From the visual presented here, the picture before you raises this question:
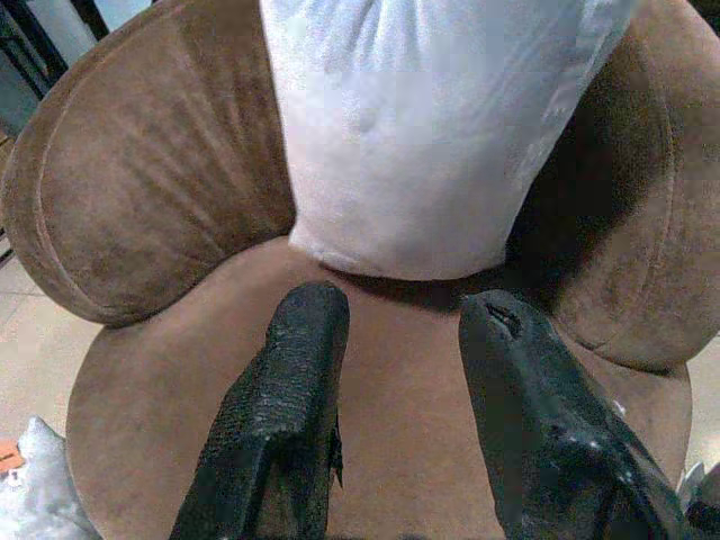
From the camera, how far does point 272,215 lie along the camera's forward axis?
2.376 feet

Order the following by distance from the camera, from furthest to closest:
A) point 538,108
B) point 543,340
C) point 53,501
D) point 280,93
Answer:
point 53,501 → point 280,93 → point 538,108 → point 543,340

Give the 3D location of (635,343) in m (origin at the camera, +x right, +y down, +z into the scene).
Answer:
(0.271, 0.075, 0.458)

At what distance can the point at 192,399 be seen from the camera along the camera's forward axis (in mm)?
534

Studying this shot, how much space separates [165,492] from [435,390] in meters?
0.30

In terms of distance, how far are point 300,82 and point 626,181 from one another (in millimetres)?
307

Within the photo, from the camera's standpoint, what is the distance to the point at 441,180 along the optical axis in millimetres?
430

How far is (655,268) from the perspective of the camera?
40.6cm

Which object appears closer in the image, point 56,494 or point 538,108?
point 538,108

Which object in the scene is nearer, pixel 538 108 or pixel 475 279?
pixel 538 108

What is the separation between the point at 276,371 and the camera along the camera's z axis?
67mm

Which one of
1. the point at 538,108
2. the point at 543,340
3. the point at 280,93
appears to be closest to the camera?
the point at 543,340

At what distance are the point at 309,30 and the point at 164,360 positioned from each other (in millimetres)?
437

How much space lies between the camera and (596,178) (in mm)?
433

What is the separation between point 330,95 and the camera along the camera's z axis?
0.41 m

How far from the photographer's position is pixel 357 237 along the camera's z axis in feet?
1.74

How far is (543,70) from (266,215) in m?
0.48

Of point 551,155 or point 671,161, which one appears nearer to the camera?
point 671,161

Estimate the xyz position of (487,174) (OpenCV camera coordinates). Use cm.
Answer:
(11.3, -8.7, 42.4)

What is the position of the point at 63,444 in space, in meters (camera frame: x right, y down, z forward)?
(-0.401, 0.234, 0.606)

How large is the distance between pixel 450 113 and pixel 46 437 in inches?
25.68

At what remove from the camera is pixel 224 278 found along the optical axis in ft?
2.30

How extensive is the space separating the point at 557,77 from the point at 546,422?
1.204 feet
